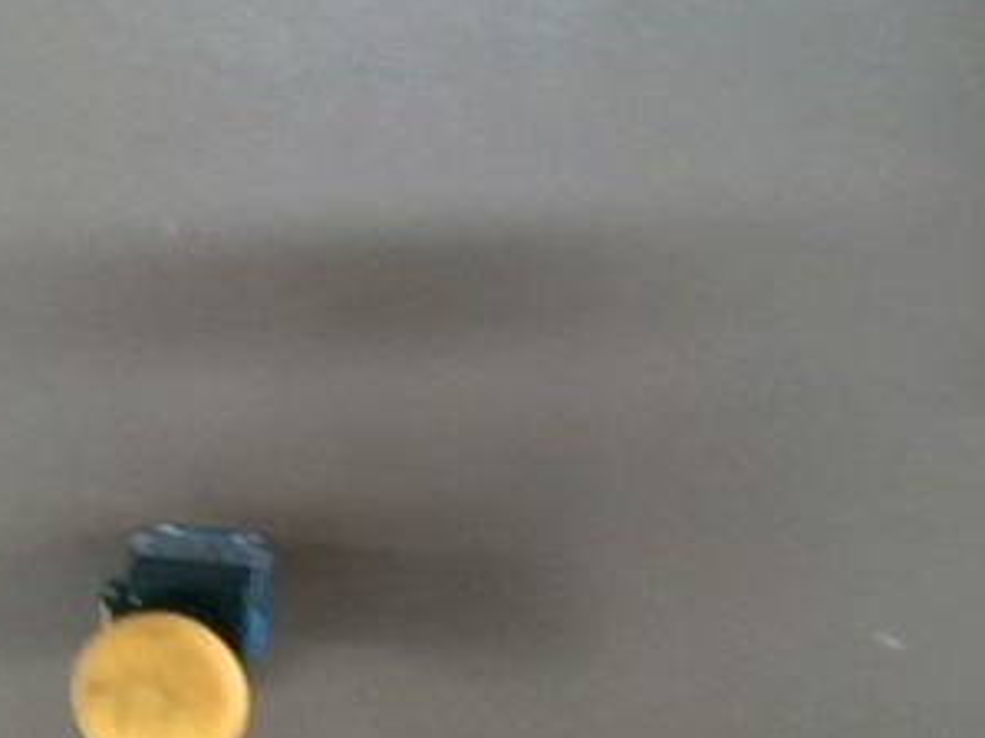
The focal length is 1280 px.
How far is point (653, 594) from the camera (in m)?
0.355
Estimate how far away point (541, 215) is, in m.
0.338
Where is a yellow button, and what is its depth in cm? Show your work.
Pixel: (163, 696)
Edges: (74, 695), (248, 695)
Apparent size = 248 − 74 = 174 px
Actual size ≈ 3.9 cm
Depth = focal length × actual size / apparent size = 1280 × 3.9 / 174 = 28.7 cm
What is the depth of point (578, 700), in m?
0.361
